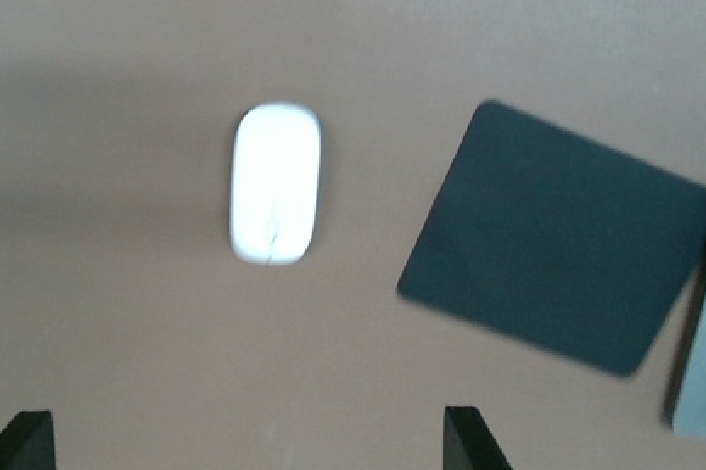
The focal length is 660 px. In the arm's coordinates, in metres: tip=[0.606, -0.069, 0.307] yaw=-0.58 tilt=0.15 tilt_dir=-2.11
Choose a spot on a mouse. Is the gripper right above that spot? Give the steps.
Mouse: at (279, 138)
Spot straight below the gripper: (276, 156)
Offset right in the image ≈ 0.003 m
Offset up in the image ≈ 0.012 m
Image right, in the arm's axes = (cos(yaw), sin(yaw)) = (cos(-0.58), sin(-0.58)) = (0.836, -0.548)
Image up, in the arm's axes = (-sin(yaw), cos(yaw)) = (0.548, 0.836)
Move = offset right · image right + offset up · image up = 0.003 · (0.836, -0.548) + 0.012 · (0.548, 0.836) = (0.009, 0.008) m
Target = tip + move = (0.606, -0.069) + (0.009, 0.008) = (0.615, -0.061) m
Distance to move = √(0.009² + 0.008²) = 0.012 m
Lined up (within 0.02 m)? 0.012 < 0.02, so yes
